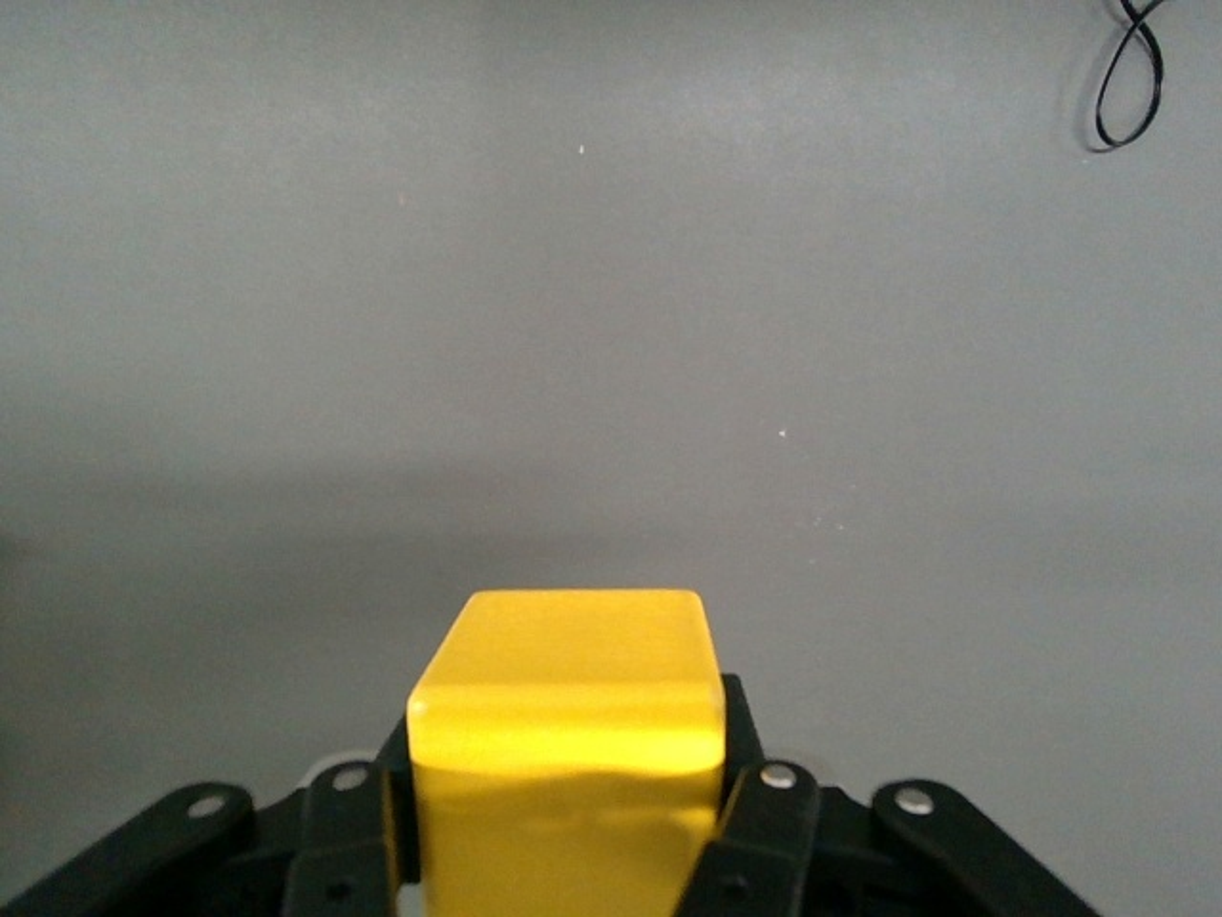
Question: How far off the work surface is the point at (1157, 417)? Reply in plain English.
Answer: Its height is 0.0 cm.

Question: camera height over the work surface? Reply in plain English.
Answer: It's 51.2 cm up.

